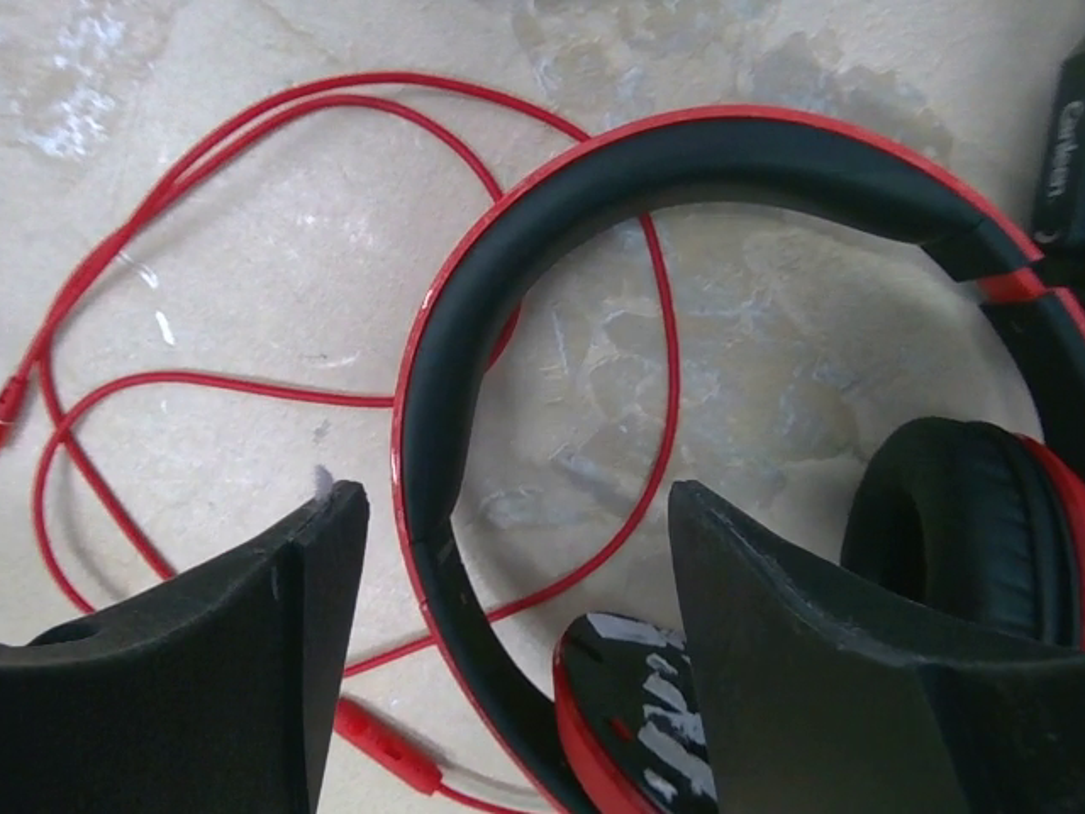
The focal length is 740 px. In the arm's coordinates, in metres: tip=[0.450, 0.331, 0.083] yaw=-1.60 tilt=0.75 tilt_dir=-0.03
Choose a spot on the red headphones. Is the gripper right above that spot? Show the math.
Red headphones: pixel (1006, 529)
Going straight down, the gripper lands at: (518, 434)
Offset right in the picture ≈ 0.101 m
Offset up in the picture ≈ -0.008 m
Picture right, in the arm's axes = (cos(yaw), sin(yaw)) = (cos(-1.60), sin(-1.60)) = (-0.029, -1.000)
Picture up, in the arm's axes = (-sin(yaw), cos(yaw)) = (1.000, -0.029)
Move = offset right × picture right + offset up × picture up = 0.101 × (-0.029, -1.000) + (-0.008) × (1.000, -0.029) = (-0.011, -0.101) m
New position = tip + move = (0.450, 0.331) + (-0.011, -0.101) = (0.439, 0.230) m
Length of the move = √((-0.011)² + (-0.101)²) = 0.102 m
Lined up (within 0.02 m)? 0.102 ≥ 0.02, so no
